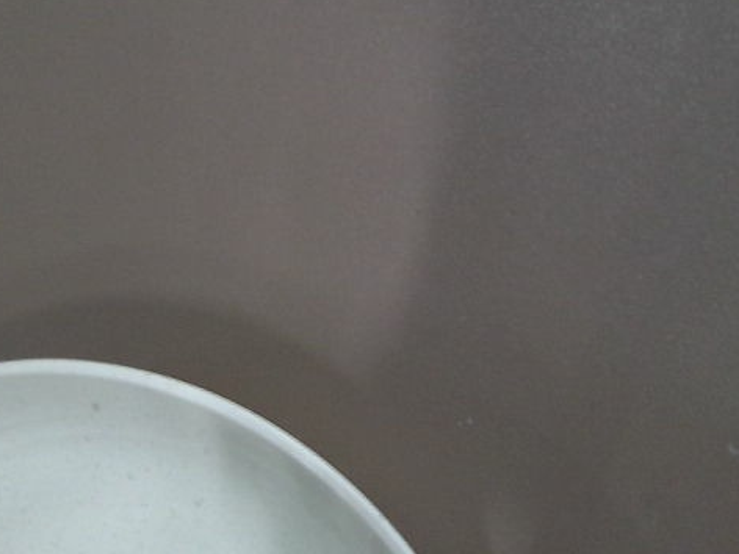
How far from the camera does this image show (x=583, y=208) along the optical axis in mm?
161

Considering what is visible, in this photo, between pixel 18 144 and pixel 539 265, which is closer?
pixel 539 265

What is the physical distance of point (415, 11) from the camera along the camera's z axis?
0.169 m

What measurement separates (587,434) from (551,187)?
0.183 ft

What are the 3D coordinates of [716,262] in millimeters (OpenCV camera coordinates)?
(75, -3, 155)

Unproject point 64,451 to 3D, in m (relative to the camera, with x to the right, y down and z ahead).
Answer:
(-0.071, 0.041, 0.170)

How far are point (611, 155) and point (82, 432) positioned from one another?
136 mm

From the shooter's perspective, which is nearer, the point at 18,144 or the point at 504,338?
the point at 504,338

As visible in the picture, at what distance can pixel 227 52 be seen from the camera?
17.8cm

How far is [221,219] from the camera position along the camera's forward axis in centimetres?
17.7

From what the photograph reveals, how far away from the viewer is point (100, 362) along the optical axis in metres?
0.182

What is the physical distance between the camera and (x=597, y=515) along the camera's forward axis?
0.158m

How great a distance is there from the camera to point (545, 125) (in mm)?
163

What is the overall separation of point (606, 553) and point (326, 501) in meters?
0.063

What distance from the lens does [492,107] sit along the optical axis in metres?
0.165

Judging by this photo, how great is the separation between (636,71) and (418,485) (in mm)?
105

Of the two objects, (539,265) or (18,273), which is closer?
(539,265)

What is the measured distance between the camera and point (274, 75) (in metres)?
0.175

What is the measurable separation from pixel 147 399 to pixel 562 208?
10.3cm

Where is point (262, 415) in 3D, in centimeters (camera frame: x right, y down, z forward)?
(-2.6, 3.3, 17.3)

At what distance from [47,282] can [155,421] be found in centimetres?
5.0
